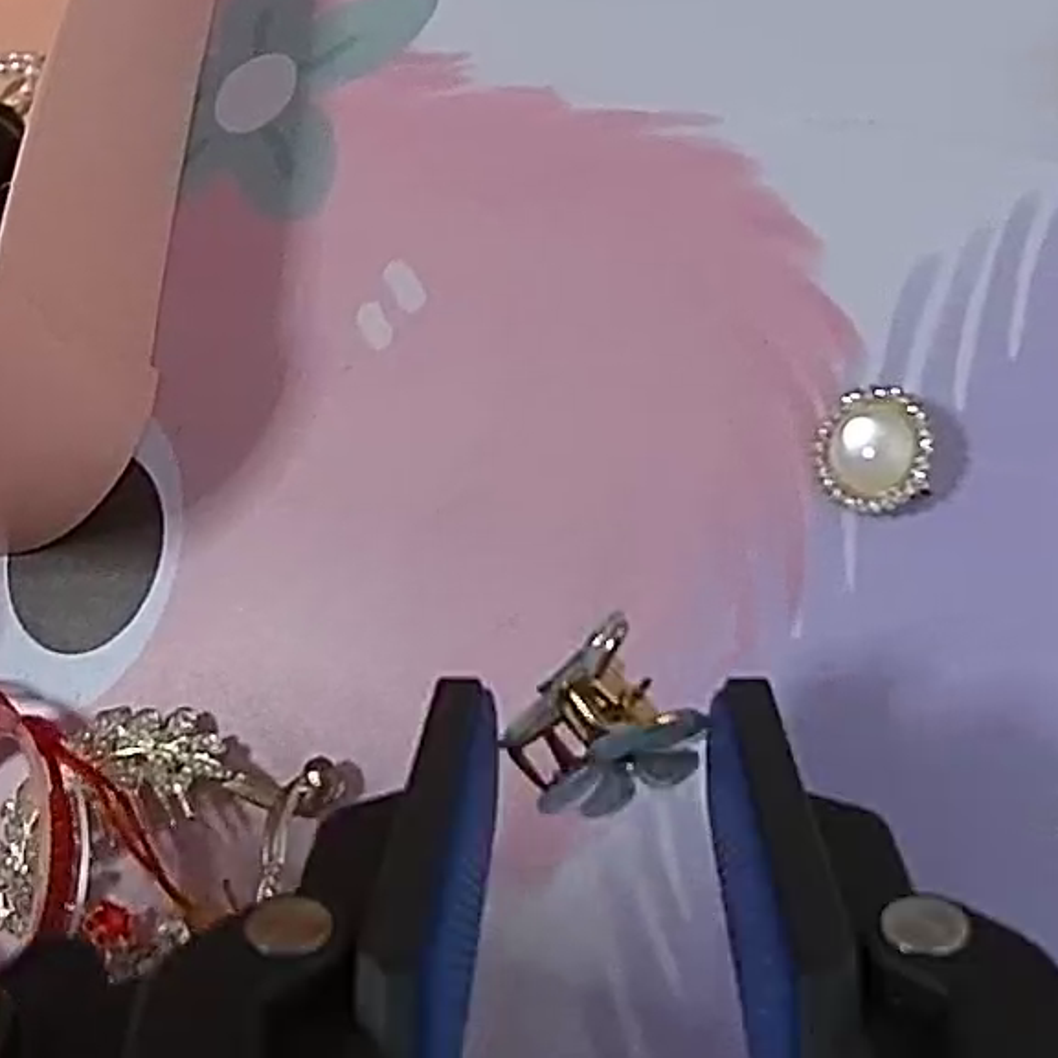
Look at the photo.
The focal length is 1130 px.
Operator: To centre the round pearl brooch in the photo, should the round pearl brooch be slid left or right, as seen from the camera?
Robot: Left.
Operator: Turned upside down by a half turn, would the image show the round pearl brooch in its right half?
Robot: No.
